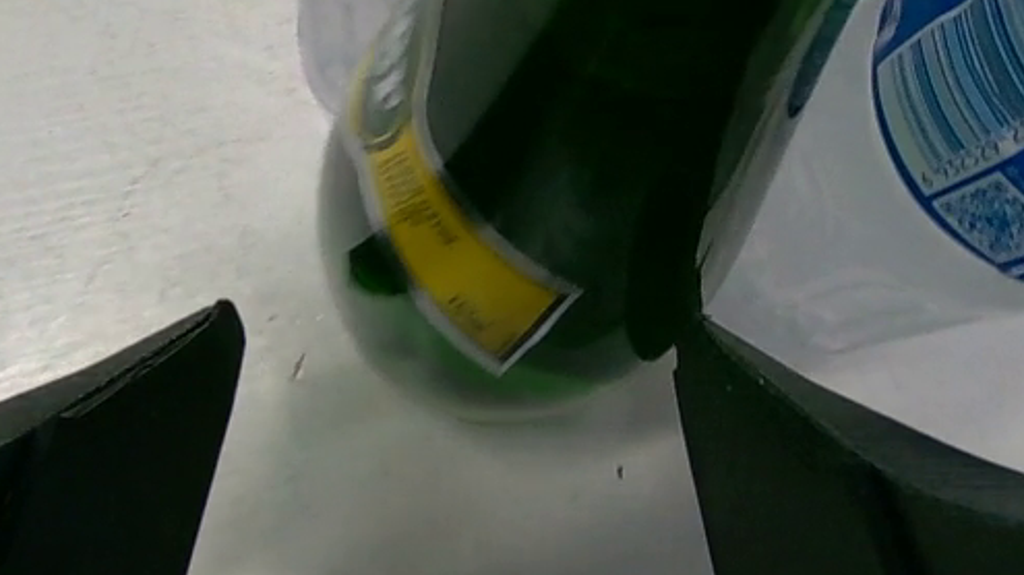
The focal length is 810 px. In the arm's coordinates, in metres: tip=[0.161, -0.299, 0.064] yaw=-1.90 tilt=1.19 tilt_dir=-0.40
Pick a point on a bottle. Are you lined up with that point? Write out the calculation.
Bottle: at (594, 73)
Where the gripper would land if lowered vertically: (455, 331)
Offset right in the image ~ -0.002 m
Offset up in the image ~ 0.007 m
Image right, in the arm's axes = (cos(yaw), sin(yaw)) = (cos(-1.90), sin(-1.90)) = (-0.323, -0.946)
Image up, in the arm's axes = (-sin(yaw), cos(yaw)) = (0.946, -0.323)
Move = offset right * image right + offset up * image up = -0.002 * (-0.323, -0.946) + 0.007 * (0.946, -0.323) = (0.007, 0.000) m
Target = tip + move = (0.161, -0.299) + (0.007, 0.000) = (0.168, -0.299) m
Length of the move = sqrt(0.007**2 + 0.000**2) = 0.007 m
Lined up (within 0.02 m)? 0.007 < 0.02, so yes
